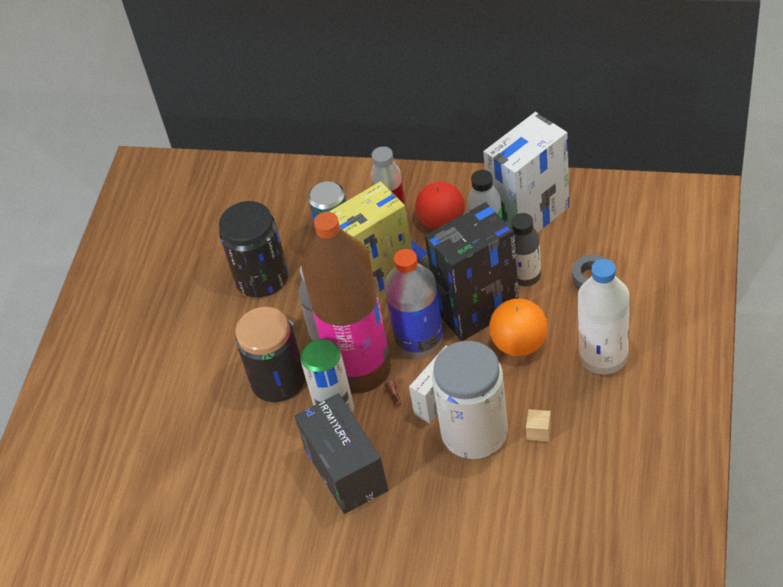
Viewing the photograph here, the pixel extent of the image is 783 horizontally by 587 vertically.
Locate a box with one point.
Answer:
[472, 268]

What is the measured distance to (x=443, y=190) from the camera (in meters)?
2.093

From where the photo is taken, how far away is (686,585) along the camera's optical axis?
173.4cm

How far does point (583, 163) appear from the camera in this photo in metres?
2.441

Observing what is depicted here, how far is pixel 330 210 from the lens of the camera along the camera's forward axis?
2016 millimetres

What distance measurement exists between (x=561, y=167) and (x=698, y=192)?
22.6cm

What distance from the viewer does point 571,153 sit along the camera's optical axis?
2.426 m

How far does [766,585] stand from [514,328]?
779mm

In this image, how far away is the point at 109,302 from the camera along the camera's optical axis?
2123 mm

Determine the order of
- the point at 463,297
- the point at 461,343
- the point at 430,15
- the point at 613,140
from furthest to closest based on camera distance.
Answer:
the point at 613,140 → the point at 430,15 → the point at 463,297 → the point at 461,343

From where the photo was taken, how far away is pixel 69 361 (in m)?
2.062

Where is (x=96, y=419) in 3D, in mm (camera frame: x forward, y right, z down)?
(1992, -412, 176)

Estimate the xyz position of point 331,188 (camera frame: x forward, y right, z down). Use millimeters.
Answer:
(2030, -85, -150)

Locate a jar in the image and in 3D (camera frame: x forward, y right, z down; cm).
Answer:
(253, 249), at (200.5, -19.4, -6.2)

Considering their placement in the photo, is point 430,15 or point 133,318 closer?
point 133,318

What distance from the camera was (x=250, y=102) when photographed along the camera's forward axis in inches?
97.12

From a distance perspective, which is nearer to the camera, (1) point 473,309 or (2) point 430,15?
(1) point 473,309

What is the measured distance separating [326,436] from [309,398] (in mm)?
150

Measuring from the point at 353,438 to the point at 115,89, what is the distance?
1754mm
